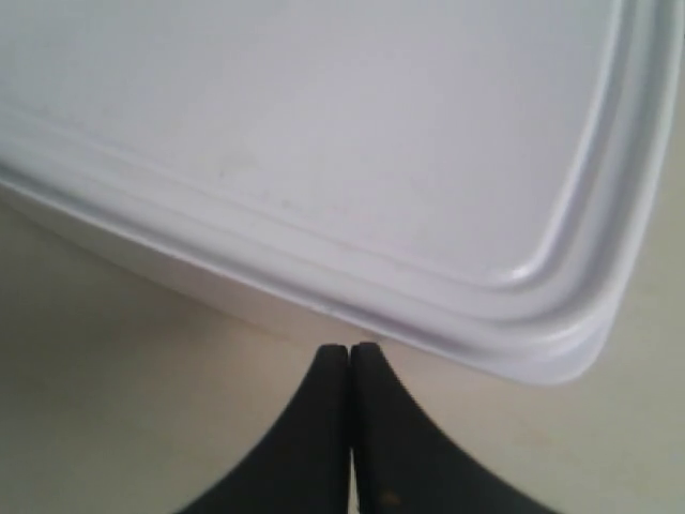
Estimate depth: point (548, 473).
15.3 cm.
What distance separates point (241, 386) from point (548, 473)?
9.4 cm.
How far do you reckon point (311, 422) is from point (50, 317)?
13.2 cm.
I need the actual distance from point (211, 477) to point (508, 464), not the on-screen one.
8.7 cm.
